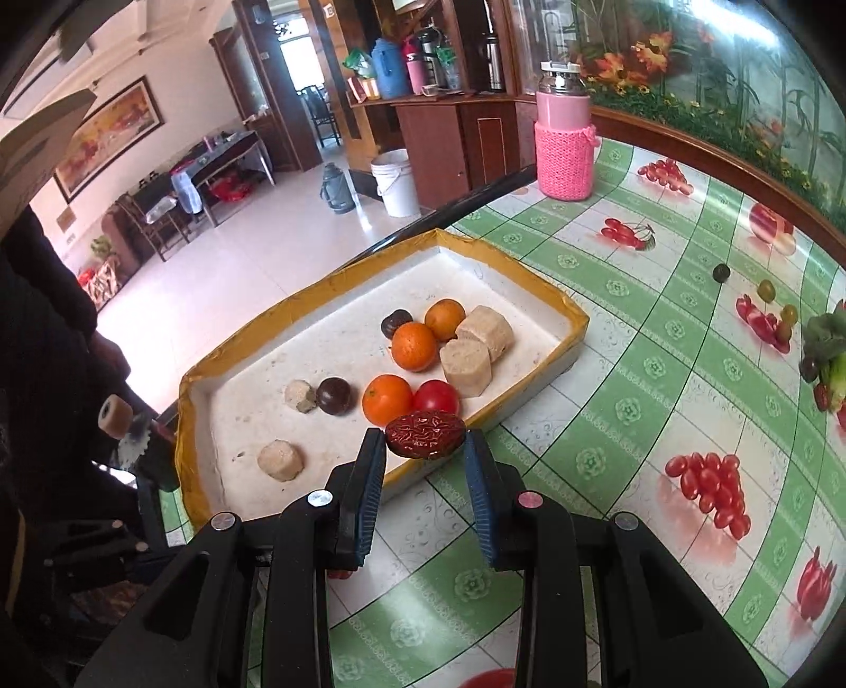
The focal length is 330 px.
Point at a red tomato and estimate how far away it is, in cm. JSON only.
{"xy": [437, 398], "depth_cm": 19.6}
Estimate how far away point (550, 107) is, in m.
0.271
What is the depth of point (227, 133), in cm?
314.5
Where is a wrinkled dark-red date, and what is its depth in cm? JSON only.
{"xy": [424, 435], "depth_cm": 11.5}
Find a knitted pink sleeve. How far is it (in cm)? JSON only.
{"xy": [563, 154], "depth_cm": 30.5}
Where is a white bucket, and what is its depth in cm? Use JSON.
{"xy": [395, 183], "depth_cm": 167.6}
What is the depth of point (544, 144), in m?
0.312
